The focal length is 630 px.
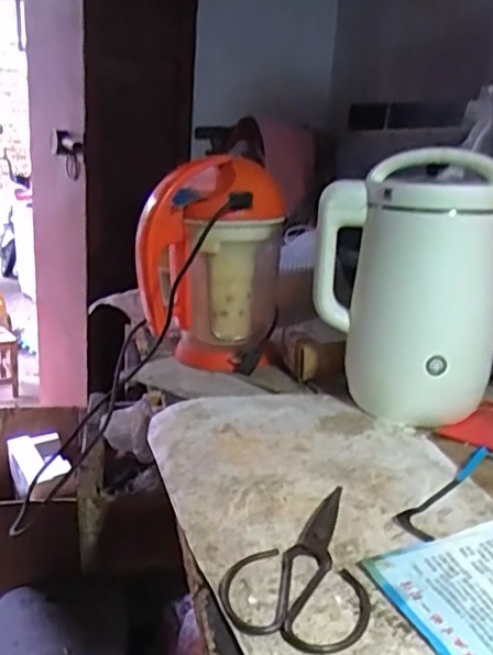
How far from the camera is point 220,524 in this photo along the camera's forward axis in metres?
0.53

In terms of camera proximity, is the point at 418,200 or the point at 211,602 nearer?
the point at 211,602

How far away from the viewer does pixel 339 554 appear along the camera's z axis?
1.641 feet

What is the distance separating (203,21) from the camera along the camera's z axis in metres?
2.21

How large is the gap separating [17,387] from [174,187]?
79.10 inches

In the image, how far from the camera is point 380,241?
0.71 m

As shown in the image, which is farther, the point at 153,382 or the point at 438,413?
the point at 153,382

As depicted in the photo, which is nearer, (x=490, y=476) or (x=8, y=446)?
(x=490, y=476)

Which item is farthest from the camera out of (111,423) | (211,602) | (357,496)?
(111,423)

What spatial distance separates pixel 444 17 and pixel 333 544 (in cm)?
132.7

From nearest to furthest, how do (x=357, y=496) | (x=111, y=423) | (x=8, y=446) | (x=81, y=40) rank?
(x=357, y=496) → (x=111, y=423) → (x=8, y=446) → (x=81, y=40)

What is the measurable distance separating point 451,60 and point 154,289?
88.6 centimetres

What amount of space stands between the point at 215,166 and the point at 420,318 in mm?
358

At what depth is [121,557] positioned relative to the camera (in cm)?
74.2

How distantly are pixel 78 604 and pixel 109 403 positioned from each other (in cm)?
58.6

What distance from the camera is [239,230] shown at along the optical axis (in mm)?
853

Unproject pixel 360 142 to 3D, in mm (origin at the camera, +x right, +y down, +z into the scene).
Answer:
(224, -365, 1266)

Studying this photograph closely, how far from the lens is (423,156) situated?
0.71 meters

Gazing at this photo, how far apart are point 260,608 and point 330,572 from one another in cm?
6.9

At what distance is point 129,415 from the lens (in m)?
0.80

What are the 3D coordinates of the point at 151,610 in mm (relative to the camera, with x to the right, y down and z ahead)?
(-197, 586, 1287)

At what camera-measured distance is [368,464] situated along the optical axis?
0.64 m

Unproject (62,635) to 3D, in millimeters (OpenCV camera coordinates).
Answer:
(-341, 572, 1147)
